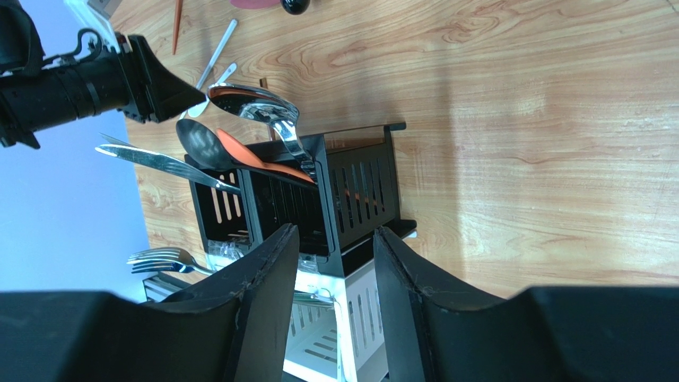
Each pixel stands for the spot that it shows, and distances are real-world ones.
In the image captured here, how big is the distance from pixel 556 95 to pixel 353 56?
0.630 feet

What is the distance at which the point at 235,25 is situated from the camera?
45.4 centimetres

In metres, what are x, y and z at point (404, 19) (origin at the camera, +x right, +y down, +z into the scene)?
(0.065, -0.159, 0.317)

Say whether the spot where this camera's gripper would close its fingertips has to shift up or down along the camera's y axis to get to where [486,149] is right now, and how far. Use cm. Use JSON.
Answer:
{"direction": "up", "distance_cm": 5.3}

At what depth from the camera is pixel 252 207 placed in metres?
0.299

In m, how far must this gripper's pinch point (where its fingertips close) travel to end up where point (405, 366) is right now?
0.076

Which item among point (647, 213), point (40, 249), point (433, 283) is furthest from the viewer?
point (40, 249)

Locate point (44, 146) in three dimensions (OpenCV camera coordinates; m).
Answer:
(-0.574, -0.086, 0.668)

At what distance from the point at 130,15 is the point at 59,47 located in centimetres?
18.7

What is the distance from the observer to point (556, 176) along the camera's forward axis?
0.887ft

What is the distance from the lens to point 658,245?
242mm

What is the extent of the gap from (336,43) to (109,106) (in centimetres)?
26.8

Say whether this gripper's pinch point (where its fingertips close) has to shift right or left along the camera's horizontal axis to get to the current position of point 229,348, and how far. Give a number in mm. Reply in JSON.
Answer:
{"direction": "left", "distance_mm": 18}

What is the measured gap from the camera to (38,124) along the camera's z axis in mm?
339

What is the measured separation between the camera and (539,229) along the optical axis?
11.24 inches

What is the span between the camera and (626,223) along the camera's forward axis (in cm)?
24.9

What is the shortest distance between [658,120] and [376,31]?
9.24 inches

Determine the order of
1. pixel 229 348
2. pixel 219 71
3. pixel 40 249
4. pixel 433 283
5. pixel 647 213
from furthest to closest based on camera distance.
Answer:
pixel 40 249 > pixel 219 71 > pixel 647 213 > pixel 433 283 > pixel 229 348

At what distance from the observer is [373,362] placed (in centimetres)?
30.8

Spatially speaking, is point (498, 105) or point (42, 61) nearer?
point (498, 105)

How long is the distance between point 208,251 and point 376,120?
0.224m

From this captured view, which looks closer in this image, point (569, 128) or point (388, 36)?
point (569, 128)

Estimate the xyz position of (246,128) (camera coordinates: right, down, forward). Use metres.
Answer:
(-0.125, -0.087, 0.484)

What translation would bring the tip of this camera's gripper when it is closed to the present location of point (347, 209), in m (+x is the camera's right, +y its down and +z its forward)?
(0.010, -0.002, 0.125)

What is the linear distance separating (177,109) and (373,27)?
0.276 meters

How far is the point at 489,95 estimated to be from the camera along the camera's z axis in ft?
0.943

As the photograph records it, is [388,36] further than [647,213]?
Yes
